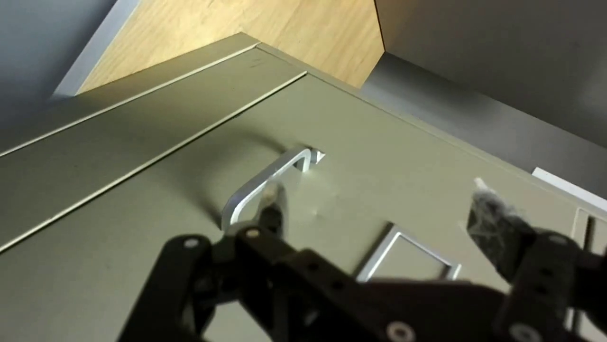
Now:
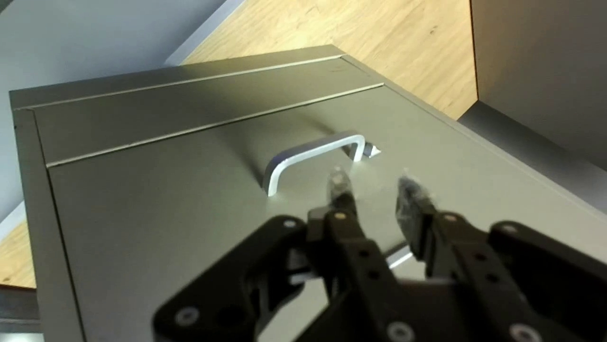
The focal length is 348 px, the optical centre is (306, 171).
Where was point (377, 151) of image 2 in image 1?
[322, 155]
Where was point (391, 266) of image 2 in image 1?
[368, 279]
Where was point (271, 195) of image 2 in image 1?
hidden
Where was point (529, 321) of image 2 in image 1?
on the gripper
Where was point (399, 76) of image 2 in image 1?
[313, 47]
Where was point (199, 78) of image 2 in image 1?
[108, 106]
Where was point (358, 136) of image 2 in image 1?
[305, 150]
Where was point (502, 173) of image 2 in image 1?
[434, 148]
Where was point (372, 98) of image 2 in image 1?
[301, 91]
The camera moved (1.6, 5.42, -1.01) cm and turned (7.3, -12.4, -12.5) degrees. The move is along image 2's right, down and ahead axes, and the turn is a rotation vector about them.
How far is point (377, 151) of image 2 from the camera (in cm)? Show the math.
In image 1: (322, 155)
Lens distortion: small
Corrected for the turn = (322, 155) rotated by (-7.3, 12.4, 12.5) degrees = (397, 212)
Parallax in y = 212 - 151 = 61 px
Pixels from centre = 212 - 171 = 41 px
Depth = (focal length * move down - pixels from centre * move ahead) / parallax = (348 * 5.42 - 41 * (-1.01)) / 61 = (1886.16 - (-41.41)) / 61 = 1927.57 / 61 = 31.6 cm
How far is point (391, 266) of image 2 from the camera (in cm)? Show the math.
In image 1: (368, 279)
Lens distortion: small
Corrected for the turn = (368, 279) rotated by (-7.3, 12.4, 12.5) degrees = (422, 359)
Parallax in y = 359 - 266 = 93 px
Pixels from centre = 359 - 171 = 188 px
Depth = (focal length * move down - pixels from centre * move ahead) / parallax = (348 * 5.42 - 188 * (-1.01)) / 93 = (1886.16 - (-189.88)) / 93 = 2076.04 / 93 = 22.3 cm
